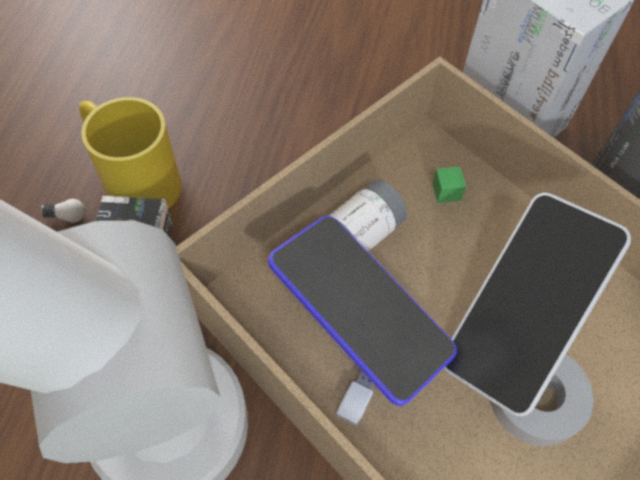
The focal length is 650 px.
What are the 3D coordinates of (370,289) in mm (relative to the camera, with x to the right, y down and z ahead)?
(38, 37, 489)

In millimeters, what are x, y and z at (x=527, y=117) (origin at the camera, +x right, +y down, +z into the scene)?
(185, -109, 579)

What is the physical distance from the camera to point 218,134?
2.047 ft

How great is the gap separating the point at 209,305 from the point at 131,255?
141mm

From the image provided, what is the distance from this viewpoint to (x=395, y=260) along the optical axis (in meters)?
0.555

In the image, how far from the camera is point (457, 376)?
19.11 inches

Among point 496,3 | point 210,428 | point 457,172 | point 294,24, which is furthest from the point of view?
point 294,24

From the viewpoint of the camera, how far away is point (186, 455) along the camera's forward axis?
0.439 m

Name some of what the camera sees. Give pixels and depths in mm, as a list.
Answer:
- bulb (65, 210): 555 mm
- phone (363, 309): 479 mm

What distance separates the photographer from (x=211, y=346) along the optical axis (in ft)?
1.690

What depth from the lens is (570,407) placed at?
0.475 meters

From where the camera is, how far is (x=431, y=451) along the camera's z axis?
47.5 centimetres

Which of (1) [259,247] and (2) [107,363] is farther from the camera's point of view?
(1) [259,247]

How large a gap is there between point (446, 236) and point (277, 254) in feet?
0.546

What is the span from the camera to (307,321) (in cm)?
52.5

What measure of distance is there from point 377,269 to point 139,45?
0.373 metres

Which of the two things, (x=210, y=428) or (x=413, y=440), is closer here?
(x=210, y=428)

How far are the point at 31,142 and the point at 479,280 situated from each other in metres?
0.430
